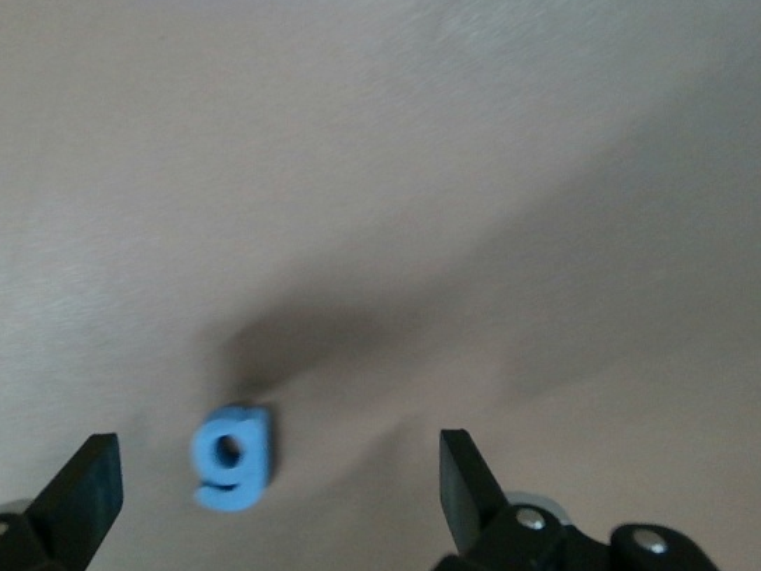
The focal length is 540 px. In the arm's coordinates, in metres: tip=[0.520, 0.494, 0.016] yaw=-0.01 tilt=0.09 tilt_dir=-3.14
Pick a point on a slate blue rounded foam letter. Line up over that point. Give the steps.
Slate blue rounded foam letter: pixel (231, 445)
Where the gripper would land: (289, 410)
Offset right in the picture ~ -0.020 m
Offset up in the picture ~ -0.012 m
Picture right, in the arm's axes = (cos(yaw), sin(yaw)) = (cos(-0.01), sin(-0.01)) = (1.000, -0.010)
Picture up, in the arm's axes = (-sin(yaw), cos(yaw)) = (0.010, 1.000)
Move = offset right * picture right + offset up * picture up = -0.020 * (1.000, -0.010) + (-0.012) * (0.010, 1.000) = (-0.020, -0.012) m
Goal = tip + move = (0.520, 0.494) + (-0.020, -0.012) = (0.500, 0.482) m
Distance to move = sqrt((-0.020)**2 + (-0.012)**2) = 0.023 m
Lined up before moving (within 0.02 m)? 0.023 >= 0.02, so no
